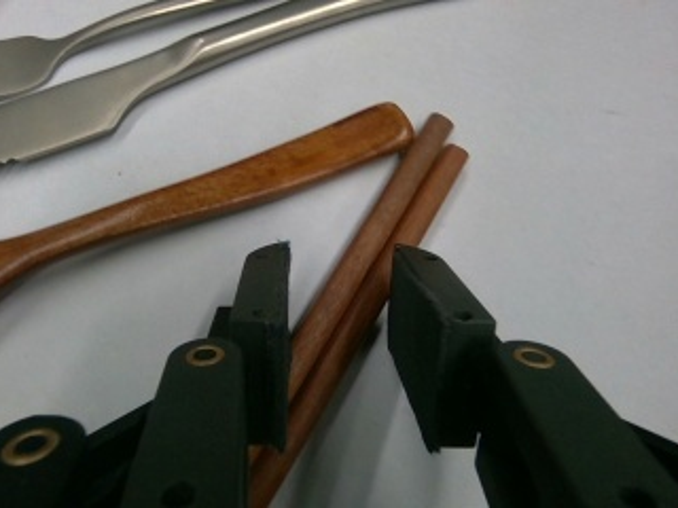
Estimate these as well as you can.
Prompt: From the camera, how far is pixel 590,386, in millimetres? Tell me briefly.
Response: The z-distance from the camera to pixel 590,386 is 65 millimeters.

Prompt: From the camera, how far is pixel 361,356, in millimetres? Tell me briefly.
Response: The z-distance from the camera to pixel 361,356 is 108 millimeters.

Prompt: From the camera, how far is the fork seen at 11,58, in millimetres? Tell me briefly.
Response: The z-distance from the camera to the fork seen at 11,58 is 130 millimeters.

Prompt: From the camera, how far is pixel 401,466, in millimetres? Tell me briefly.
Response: The z-distance from the camera to pixel 401,466 is 99 millimeters.

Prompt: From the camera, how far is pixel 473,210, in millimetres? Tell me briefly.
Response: The z-distance from the camera to pixel 473,210 is 128 millimeters.

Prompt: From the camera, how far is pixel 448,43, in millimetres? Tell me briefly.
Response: The z-distance from the camera to pixel 448,43 is 154 millimeters.

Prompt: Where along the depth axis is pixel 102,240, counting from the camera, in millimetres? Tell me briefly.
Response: From where the picture was taken, pixel 102,240 is about 104 millimeters away.

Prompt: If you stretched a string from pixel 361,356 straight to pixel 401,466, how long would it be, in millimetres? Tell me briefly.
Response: Between pixel 361,356 and pixel 401,466, the distance is 25 millimeters.

